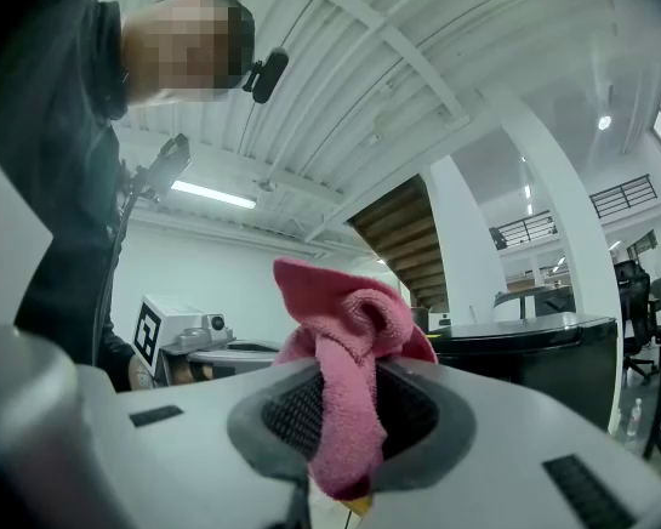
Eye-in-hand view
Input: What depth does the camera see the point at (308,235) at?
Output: 3.06 metres
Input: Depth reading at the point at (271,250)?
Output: 3.41 metres
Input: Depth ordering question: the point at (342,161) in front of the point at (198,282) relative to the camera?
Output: yes
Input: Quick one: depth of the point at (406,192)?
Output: 1.99 metres
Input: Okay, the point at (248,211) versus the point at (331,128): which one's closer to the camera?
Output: the point at (331,128)
